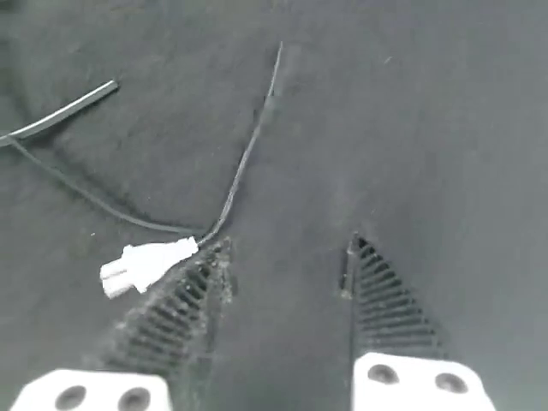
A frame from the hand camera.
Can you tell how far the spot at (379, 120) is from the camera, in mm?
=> It's 251 mm away.
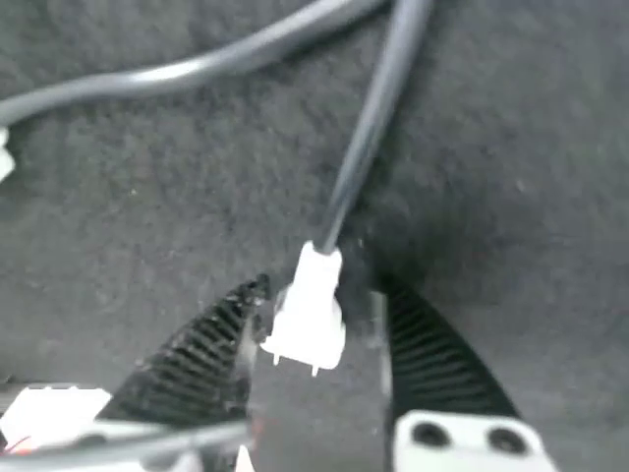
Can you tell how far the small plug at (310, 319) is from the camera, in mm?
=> It's 119 mm away.
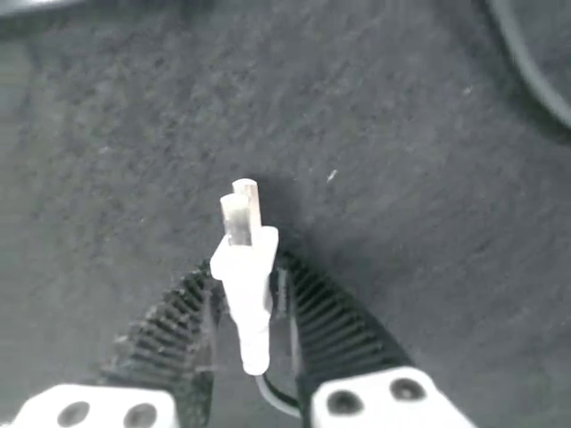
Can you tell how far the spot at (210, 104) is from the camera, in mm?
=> It's 104 mm away.
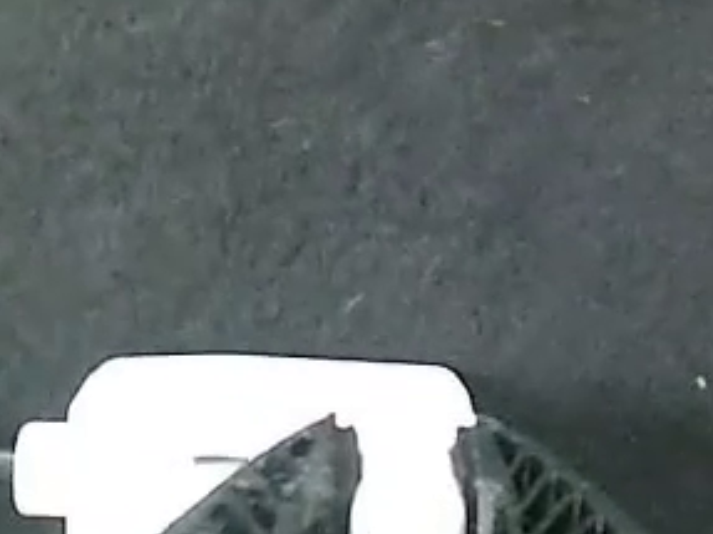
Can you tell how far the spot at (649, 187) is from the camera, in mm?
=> It's 138 mm away.
